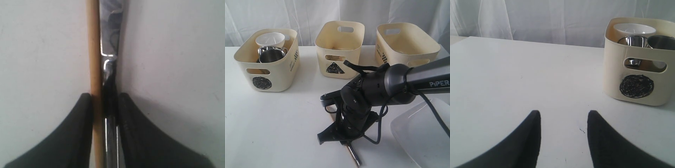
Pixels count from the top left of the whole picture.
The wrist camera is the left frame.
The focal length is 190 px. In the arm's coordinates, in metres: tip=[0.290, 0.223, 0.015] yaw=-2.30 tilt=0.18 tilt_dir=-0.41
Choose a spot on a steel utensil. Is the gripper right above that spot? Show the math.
Steel utensil: at (112, 23)
Spot straight below the gripper: (101, 116)
Offset right in the picture ~ 0.006 m
Offset up in the picture ~ 0.059 m
Picture right, in the arm's axes = (cos(yaw), sin(yaw)) = (cos(-2.30), sin(-2.30)) = (-0.666, -0.746)
Picture up, in the arm's axes = (-sin(yaw), cos(yaw)) = (0.746, -0.666)
Move = offset right * picture right + offset up * picture up = 0.006 * (-0.666, -0.746) + 0.059 * (0.746, -0.666) = (0.040, -0.044) m
Goal = tip + move = (0.290, 0.223) + (0.040, -0.044) = (0.330, 0.179) m
Length of the move = sqrt(0.040**2 + (-0.044)**2) = 0.059 m
Lined up (within 0.02 m)? 0.059 >= 0.02, so no
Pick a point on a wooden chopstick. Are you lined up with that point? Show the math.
Wooden chopstick: at (94, 42)
Spot straight below the gripper: (101, 116)
Offset right in the picture ~ -0.004 m
Offset up in the picture ~ 0.048 m
Picture right, in the arm's axes = (cos(yaw), sin(yaw)) = (cos(-2.30), sin(-2.30)) = (-0.666, -0.746)
Picture up, in the arm's axes = (-sin(yaw), cos(yaw)) = (0.746, -0.666)
Move = offset right * picture right + offset up * picture up = -0.004 * (-0.666, -0.746) + 0.048 * (0.746, -0.666) = (0.038, -0.029) m
Goal = tip + move = (0.290, 0.223) + (0.038, -0.029) = (0.328, 0.194) m
Length of the move = sqrt(0.038**2 + (-0.029)**2) = 0.048 m
Lined up (within 0.02 m)? 0.048 >= 0.02, so no
